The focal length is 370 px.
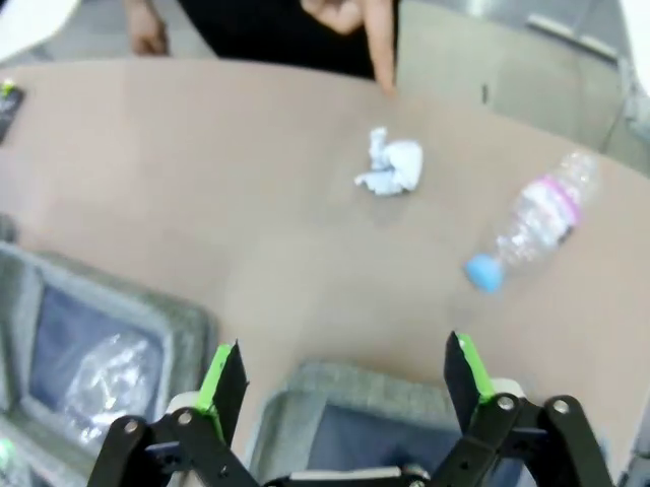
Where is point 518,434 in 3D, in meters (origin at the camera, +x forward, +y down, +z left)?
(0.086, 0.051, -0.055)

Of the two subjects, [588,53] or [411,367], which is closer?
[411,367]

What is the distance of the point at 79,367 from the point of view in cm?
34.9

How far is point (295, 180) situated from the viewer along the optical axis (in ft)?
1.176

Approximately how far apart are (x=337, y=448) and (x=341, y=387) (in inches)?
3.86

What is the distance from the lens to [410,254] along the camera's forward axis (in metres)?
0.331

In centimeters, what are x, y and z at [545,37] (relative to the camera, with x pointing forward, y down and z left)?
(128.8, -99.8, -103.2)

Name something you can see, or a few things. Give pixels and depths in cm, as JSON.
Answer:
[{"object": "small bottle", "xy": [538, 217], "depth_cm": 28.3}]

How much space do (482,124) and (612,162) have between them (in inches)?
6.46

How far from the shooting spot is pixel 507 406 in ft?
0.296

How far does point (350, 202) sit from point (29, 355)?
1.443ft

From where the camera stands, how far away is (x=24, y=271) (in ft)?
1.172

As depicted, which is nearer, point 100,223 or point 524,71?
point 100,223

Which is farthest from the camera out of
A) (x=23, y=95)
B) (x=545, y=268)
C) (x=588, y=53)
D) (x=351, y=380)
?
(x=588, y=53)

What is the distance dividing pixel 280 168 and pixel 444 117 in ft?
0.575

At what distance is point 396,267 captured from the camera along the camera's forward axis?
0.330m

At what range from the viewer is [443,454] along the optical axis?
288 mm

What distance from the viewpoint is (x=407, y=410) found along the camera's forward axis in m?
0.228
